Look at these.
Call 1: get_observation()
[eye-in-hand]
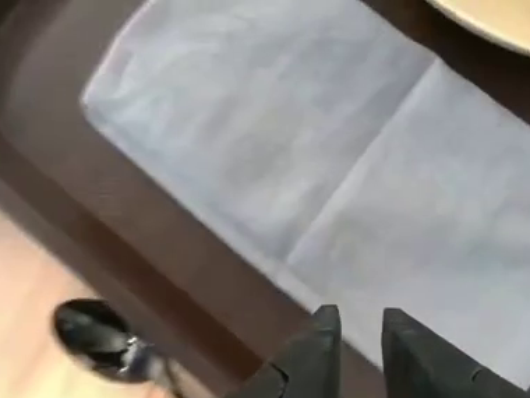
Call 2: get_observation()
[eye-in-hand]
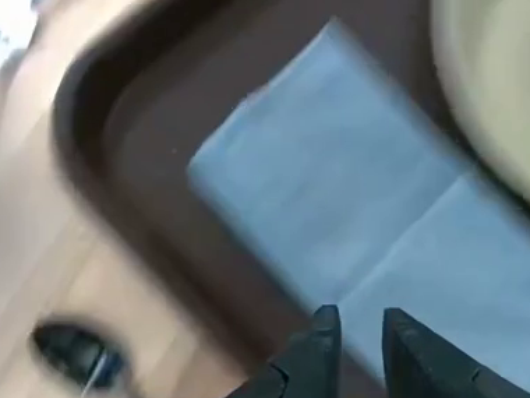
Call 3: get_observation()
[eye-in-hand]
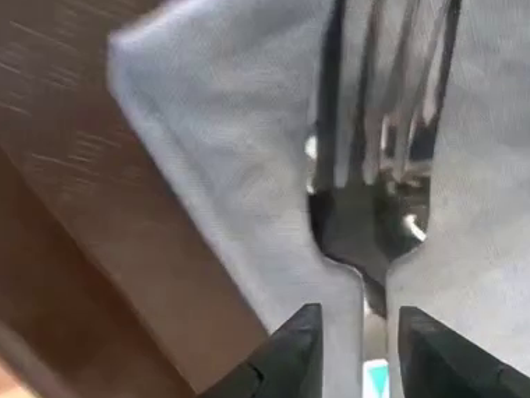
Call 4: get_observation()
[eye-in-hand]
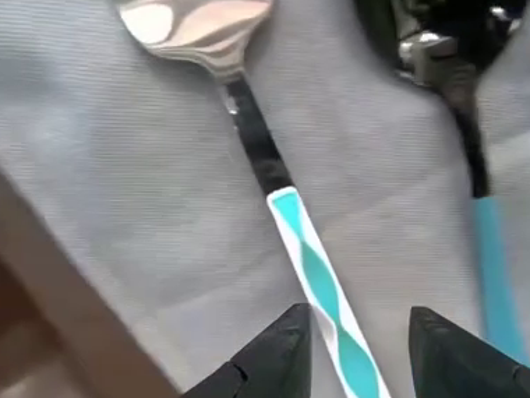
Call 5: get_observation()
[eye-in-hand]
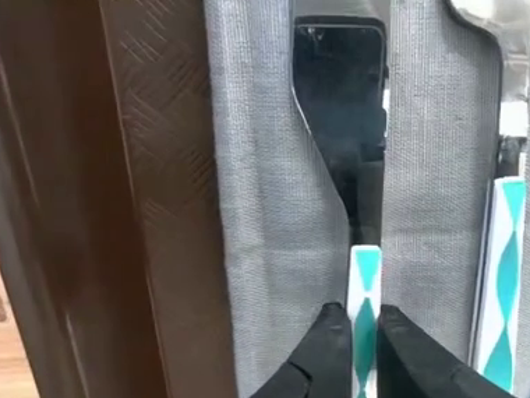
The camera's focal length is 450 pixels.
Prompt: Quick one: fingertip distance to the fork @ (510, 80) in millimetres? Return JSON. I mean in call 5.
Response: {"estimate_mm": 63}

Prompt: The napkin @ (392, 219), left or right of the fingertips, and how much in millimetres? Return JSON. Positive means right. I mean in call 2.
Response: {"right_mm": 29}

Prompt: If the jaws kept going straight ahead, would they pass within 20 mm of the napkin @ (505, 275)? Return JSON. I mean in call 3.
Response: {"estimate": false}

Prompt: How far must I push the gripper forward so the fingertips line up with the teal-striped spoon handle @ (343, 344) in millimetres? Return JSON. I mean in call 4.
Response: {"estimate_mm": 7}

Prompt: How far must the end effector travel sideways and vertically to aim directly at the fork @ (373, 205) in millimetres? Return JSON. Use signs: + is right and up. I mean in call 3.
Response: {"right_mm": 1, "up_mm": 30}

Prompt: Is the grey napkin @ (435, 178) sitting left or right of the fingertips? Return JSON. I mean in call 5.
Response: {"estimate": "right"}

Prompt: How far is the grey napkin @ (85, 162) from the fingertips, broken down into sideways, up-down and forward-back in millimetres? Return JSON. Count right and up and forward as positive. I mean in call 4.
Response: {"right_mm": -61, "up_mm": 41, "forward_mm": -1}

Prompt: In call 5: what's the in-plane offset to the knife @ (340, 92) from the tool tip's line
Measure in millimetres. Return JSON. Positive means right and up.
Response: {"right_mm": -7, "up_mm": 54}

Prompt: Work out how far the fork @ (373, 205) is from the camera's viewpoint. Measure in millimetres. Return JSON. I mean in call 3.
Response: {"estimate_mm": 103}

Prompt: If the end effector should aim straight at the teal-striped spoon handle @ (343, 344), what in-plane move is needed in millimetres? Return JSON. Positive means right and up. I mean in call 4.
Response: {"right_mm": -5, "up_mm": -8}

